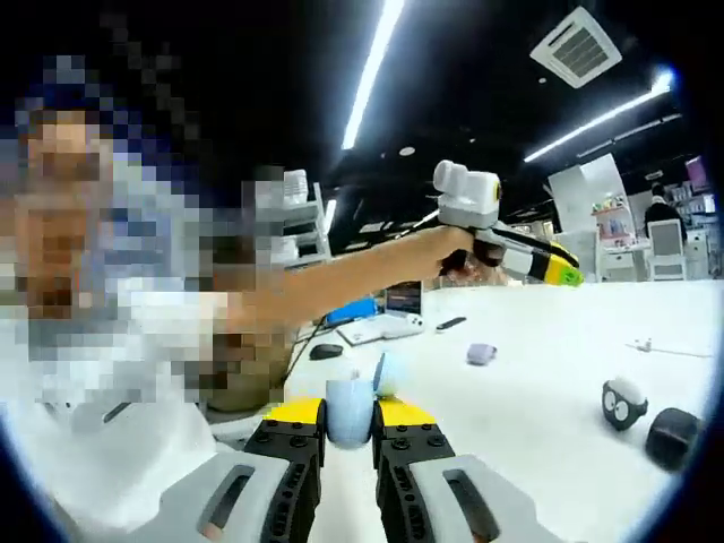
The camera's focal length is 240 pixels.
Question: From where this photo was taken, how far away is the small lilac pod at (481, 353)? Answer in a sentence.
Answer: The small lilac pod at (481, 353) sits about 0.38 m away.

Question: From where this photo was taken, how far away is the pale blue rounded plastic case at (347, 412)? Answer in a sentence.
Answer: The pale blue rounded plastic case at (347, 412) sits about 0.09 m away.

Question: From where this photo was taken, how far away is point (401, 141)? Answer in a sentence.
Answer: Point (401, 141) sits about 2.73 m away.

